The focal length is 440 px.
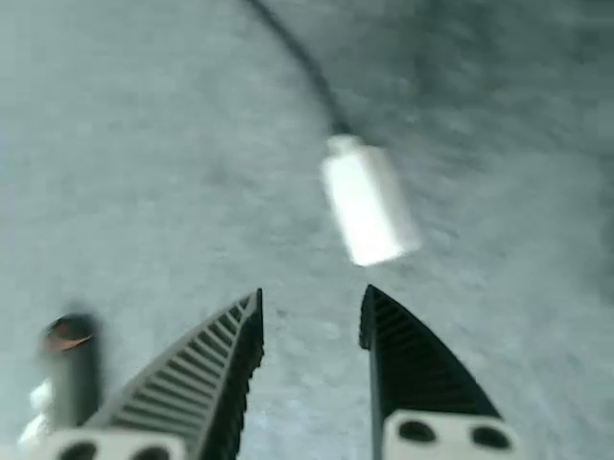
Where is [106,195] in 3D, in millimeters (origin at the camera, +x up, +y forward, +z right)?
(20, 264, -117)

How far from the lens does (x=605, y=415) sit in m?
0.202

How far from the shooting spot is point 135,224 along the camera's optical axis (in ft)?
0.855

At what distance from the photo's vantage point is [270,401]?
27.2 centimetres

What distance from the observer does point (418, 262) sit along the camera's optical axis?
20.3cm

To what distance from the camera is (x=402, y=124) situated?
0.186m

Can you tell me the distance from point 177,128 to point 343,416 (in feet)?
0.623

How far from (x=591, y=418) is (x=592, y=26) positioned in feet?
0.567

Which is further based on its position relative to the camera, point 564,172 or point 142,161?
point 142,161

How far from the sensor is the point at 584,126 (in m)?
0.166

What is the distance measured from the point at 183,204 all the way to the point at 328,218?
8.7 cm

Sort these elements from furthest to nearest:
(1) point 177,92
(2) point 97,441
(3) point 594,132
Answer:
1. (1) point 177,92
2. (3) point 594,132
3. (2) point 97,441

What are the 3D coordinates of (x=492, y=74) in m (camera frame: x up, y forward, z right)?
(0.060, 0.169, 0.075)

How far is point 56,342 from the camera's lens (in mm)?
282

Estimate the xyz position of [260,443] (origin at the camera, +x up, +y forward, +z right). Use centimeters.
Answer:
(-14.3, 29.1, -2.6)

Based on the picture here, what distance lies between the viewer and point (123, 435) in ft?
0.238

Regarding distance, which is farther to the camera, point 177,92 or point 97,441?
point 177,92

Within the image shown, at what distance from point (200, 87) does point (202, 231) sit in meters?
0.078

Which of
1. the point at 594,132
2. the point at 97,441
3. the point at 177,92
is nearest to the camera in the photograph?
the point at 97,441

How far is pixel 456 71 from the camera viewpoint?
0.567ft

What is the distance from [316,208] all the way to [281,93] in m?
0.058

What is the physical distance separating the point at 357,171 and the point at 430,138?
3.3 centimetres
